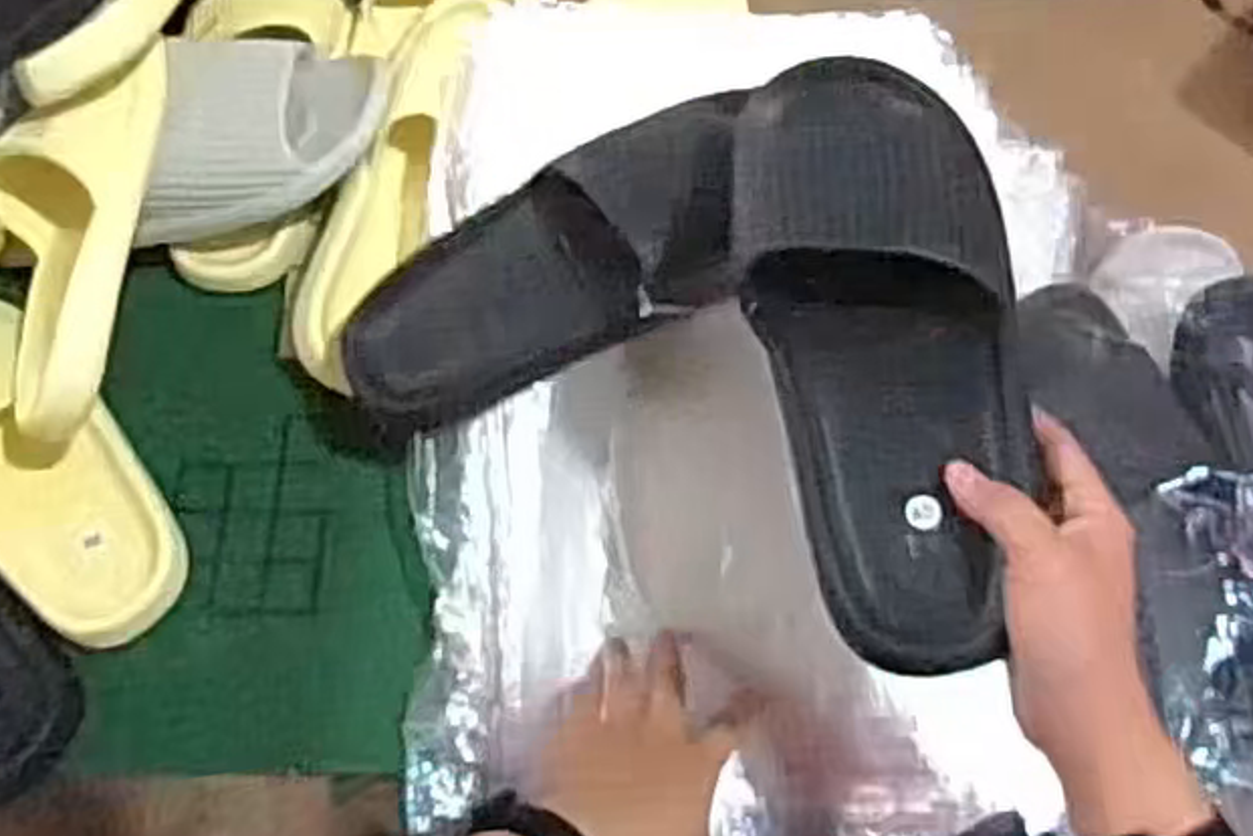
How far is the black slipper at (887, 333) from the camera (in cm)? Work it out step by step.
Opposite edges: (838, 59), (939, 678)
Physical size parallel to the image plane ≈ 26.4 cm
Size in pixels = √((939 - 838)² + (678 - 59)²) = 627 px
Focal length ≈ 1290 px
Depth = focal length × physical size / size in pixels = 1290 × 26.4 / 627 = 54.3 cm
